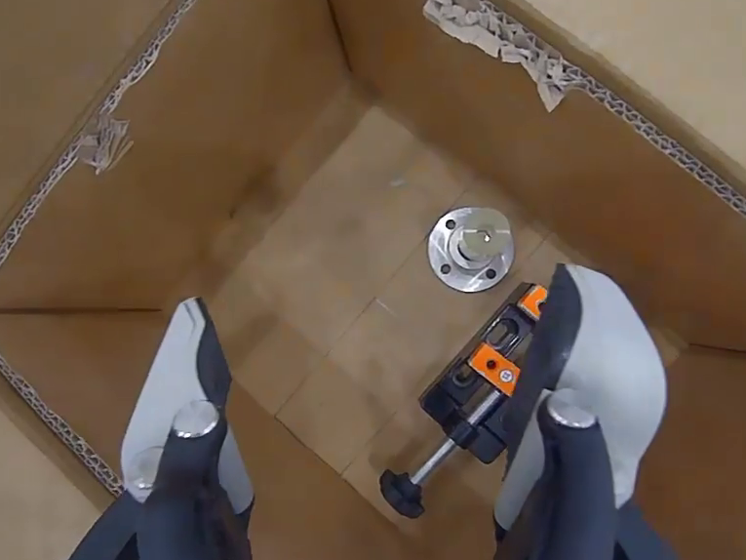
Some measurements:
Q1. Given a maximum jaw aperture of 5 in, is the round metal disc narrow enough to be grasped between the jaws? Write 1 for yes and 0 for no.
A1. 1

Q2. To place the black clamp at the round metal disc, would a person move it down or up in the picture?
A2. up

